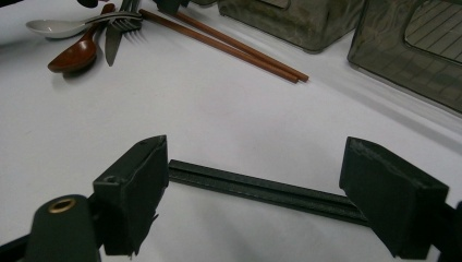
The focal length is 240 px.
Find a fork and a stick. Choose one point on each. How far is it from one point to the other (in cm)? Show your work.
Fork: at (128, 21), depth ≈ 30.0 cm
Stick: at (262, 192), depth ≈ 13.5 cm
Offset across the image ≈ 23.0 cm
Depth offset = 30.0 − 13.5 = 16.5 cm
Distance = √(offset across the image² + depth offset²) = √(23.0² + 16.5²) = 28.3 cm
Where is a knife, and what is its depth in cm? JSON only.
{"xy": [111, 46], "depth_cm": 27.3}
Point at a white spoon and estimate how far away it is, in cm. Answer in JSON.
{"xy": [53, 26], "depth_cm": 30.1}
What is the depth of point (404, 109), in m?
0.162
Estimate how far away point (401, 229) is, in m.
0.067
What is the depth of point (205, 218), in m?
0.132
